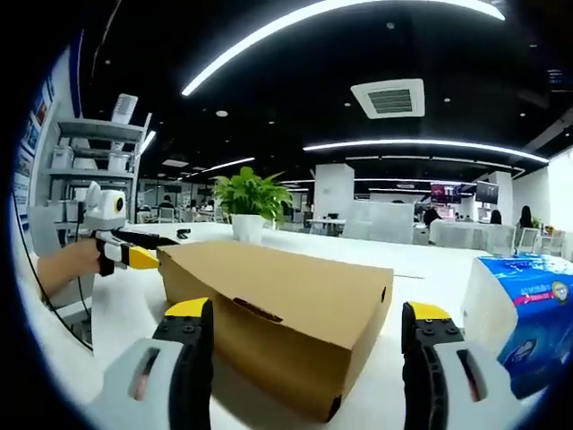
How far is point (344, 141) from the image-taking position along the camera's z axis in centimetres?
379.2

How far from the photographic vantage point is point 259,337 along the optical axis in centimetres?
9.7

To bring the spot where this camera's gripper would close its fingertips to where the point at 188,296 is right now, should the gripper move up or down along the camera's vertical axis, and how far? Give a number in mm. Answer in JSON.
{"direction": "down", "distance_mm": 29}

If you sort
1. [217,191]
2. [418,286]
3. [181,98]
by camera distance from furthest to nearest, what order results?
[181,98] → [217,191] → [418,286]

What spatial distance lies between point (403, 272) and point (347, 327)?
467mm

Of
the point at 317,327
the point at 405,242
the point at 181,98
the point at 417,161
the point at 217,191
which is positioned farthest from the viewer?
the point at 417,161

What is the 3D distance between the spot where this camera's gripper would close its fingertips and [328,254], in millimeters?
571

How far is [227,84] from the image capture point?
2.07 metres

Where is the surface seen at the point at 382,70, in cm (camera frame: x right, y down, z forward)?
(98.3, -180.3, 160.9)

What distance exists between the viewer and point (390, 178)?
17.151 feet

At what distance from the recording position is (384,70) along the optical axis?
1602 millimetres

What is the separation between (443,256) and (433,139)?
3.59 meters

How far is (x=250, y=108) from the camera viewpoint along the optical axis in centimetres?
277.9

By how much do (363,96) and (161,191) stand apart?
6.22 metres

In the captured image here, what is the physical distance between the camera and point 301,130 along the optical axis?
3.53 meters

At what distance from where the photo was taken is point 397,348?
16.1 cm

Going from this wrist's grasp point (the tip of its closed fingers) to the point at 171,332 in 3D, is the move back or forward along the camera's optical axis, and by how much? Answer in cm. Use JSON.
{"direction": "back", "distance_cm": 6.9}

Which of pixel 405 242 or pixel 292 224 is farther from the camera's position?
pixel 292 224

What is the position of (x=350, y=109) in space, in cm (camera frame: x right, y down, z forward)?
(79.2, -177.2, 264.6)

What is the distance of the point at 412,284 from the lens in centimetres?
36.5

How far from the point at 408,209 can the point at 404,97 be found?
6.093 ft

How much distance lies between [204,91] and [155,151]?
314.9 cm

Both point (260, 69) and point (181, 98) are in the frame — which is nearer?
point (260, 69)

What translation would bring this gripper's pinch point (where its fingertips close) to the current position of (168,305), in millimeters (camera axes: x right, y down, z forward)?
(-219, 82, 88)

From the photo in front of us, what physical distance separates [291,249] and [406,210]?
0.78 m

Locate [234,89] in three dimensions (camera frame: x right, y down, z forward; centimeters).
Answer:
(-101.3, -192.4, 219.3)
